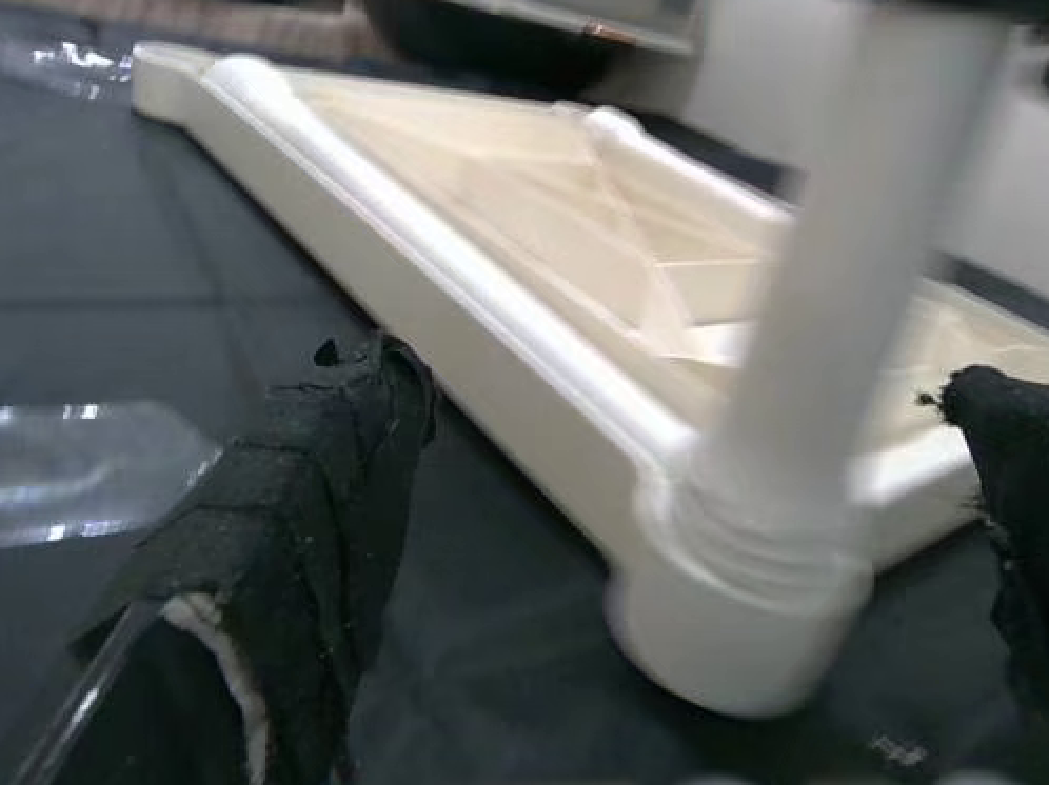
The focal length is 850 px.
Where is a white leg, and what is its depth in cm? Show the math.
Pixel: (736, 605)
Edges: (703, 703), (928, 8)
Apparent size = √((928 − 703)² + (703 − 8)²) = 731 px
Physical size ≈ 16.0 cm
Depth = focal length × physical size ÷ apparent size = 850 × 16.0 ÷ 731 = 18.6 cm
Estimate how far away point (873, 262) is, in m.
0.162
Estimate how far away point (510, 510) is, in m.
0.254
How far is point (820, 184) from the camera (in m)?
0.165
